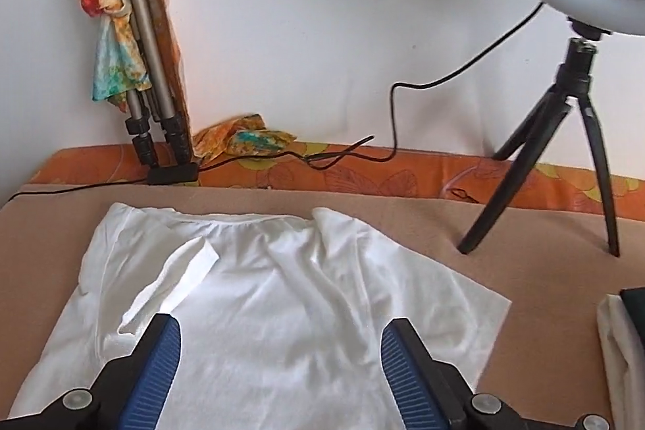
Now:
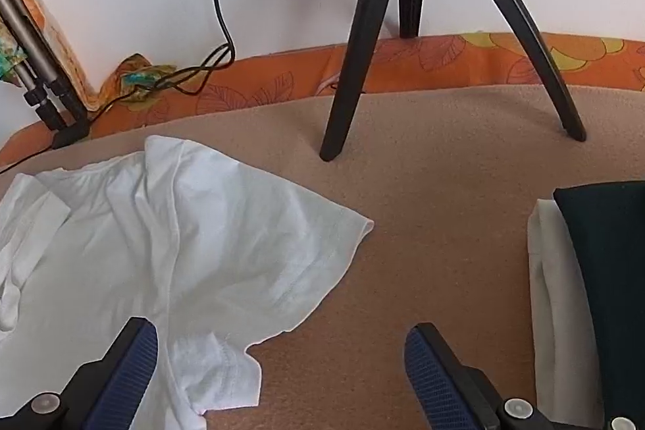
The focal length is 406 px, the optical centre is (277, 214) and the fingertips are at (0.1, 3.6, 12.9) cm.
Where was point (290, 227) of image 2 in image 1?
[459, 302]
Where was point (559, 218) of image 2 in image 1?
[623, 308]
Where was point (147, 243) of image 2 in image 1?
[340, 305]
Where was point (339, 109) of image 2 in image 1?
[486, 219]
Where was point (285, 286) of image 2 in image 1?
[467, 344]
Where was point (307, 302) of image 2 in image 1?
[481, 355]
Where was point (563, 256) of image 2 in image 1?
[629, 333]
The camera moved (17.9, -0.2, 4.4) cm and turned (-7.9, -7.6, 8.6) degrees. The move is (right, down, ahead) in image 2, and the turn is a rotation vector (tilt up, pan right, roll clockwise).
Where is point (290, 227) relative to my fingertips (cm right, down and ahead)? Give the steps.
Match in image 1: (459, 302)
Lens distortion: too large to triangulate
Depth: about 23.4 cm
Right of the camera = (x - centre x) * depth / focal length = (290 - 277) * 23.4 / 406 = 0.7 cm
Down from the camera = (y - centre y) * depth / focal length = (227 - 214) * 23.4 / 406 = 0.7 cm
Offset = (right, down, depth) - fingertips = (0.7, 0.7, 23.4) - (0.1, 3.6, 12.9) = (0.6, -2.9, 10.5) cm
Between the fingers? no
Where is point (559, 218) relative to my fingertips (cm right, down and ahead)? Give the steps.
Match in image 1: (623, 308)
Lens distortion: too large to triangulate
Depth: about 14.8 cm
Right of the camera: about 12.5 cm
Down from the camera: about 0.2 cm
Offset = (right, down, depth) - fingertips = (12.5, 0.2, 14.8) - (0.1, 3.6, 12.9) = (12.4, -3.4, 1.9) cm
Between the fingers? no
